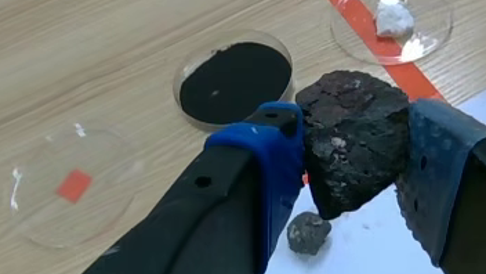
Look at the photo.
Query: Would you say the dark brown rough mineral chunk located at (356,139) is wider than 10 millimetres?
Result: Yes.
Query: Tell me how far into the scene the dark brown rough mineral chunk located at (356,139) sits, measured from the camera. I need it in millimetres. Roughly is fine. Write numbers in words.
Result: One hundred twenty-six millimetres.
